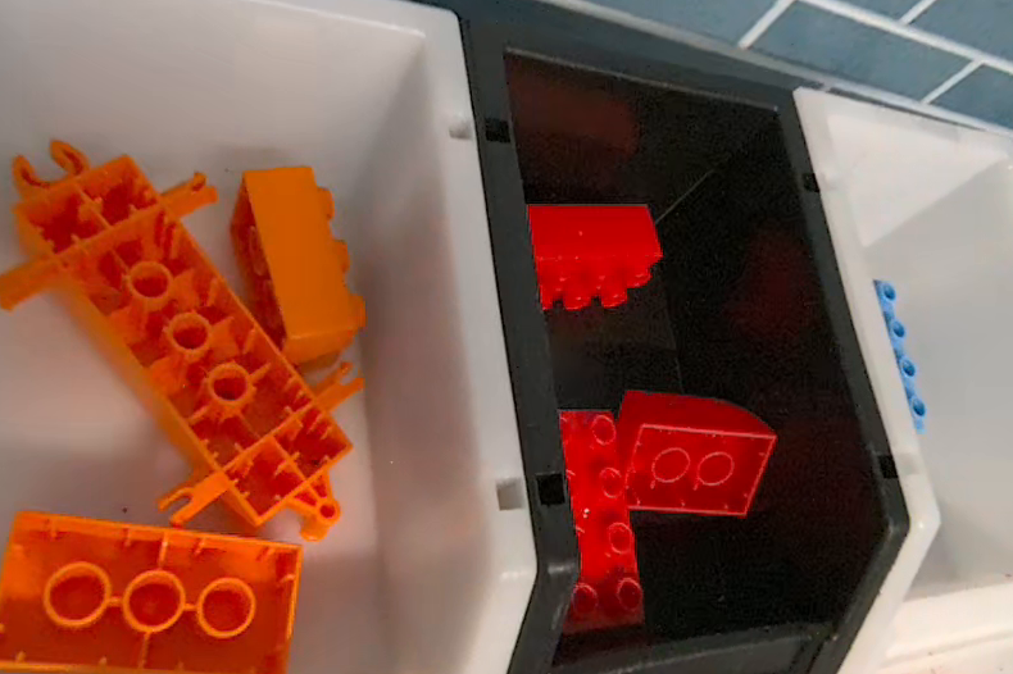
Claim one: the white bin at column 214, row 69 is bigger than the red lego at column 694, row 442. Claim two: the red lego at column 694, row 442 is bigger than the white bin at column 214, row 69. Which claim is false, claim two or claim one? claim two
Suppose a gap were cut just big enough for the red lego at column 694, row 442 to drop through. Could the white bin at column 214, row 69 be dropped through it? no
Which side border of the image, right or left, has less space between it and the white bin at column 214, row 69? left
